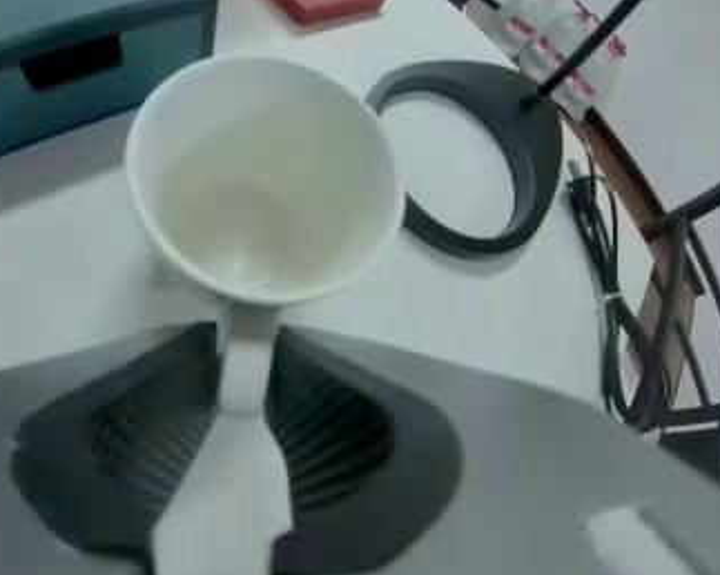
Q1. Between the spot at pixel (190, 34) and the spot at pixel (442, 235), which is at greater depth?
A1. spot at pixel (442, 235)

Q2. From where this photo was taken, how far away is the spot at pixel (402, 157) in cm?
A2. 20.7

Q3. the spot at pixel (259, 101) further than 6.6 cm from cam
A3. Yes.

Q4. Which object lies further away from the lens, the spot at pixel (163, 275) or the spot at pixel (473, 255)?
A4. spot at pixel (473, 255)

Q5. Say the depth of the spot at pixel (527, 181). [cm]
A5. 23.9

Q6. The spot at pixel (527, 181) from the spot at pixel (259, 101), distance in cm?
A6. 20.5

